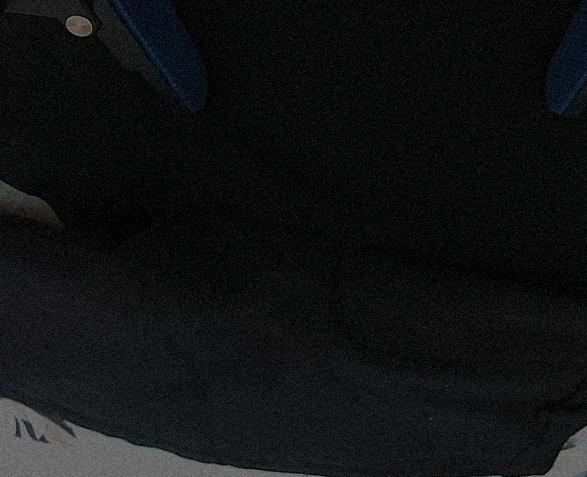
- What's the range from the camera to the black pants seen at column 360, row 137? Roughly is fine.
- It's 0.10 m away.
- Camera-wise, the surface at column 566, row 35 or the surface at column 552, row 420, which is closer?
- Should be the surface at column 566, row 35.
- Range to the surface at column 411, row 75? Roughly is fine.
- The camera is 0.10 m from the surface at column 411, row 75.
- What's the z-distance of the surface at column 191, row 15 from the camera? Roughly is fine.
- 0.10 m from the camera.
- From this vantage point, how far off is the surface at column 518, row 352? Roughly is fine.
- Depth: 0.13 m.
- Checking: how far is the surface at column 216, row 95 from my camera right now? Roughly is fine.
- It's roughly 0.11 m from the lens.
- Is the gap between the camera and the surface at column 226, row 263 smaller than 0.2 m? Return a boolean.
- True
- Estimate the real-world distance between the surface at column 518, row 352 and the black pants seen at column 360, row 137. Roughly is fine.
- Around 0.10 m.
